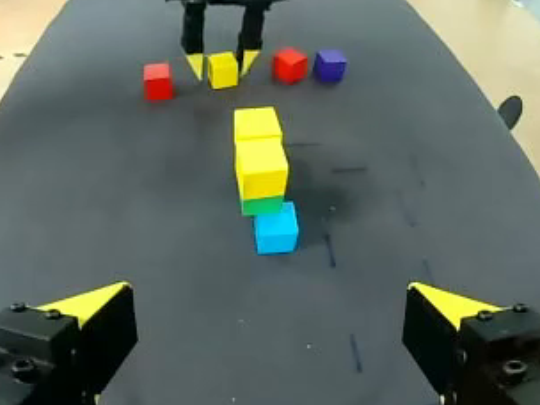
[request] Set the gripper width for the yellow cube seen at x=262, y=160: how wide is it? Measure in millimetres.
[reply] Maybe 33 millimetres.
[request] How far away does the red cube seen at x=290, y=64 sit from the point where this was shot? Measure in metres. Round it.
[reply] I'd estimate 0.44 metres.
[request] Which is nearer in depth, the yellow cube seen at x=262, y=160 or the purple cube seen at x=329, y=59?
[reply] The yellow cube is closer.
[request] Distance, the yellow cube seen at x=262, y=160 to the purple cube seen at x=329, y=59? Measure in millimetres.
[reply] About 251 millimetres.
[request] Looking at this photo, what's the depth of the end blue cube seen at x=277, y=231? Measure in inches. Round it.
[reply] It's about 11 inches away.
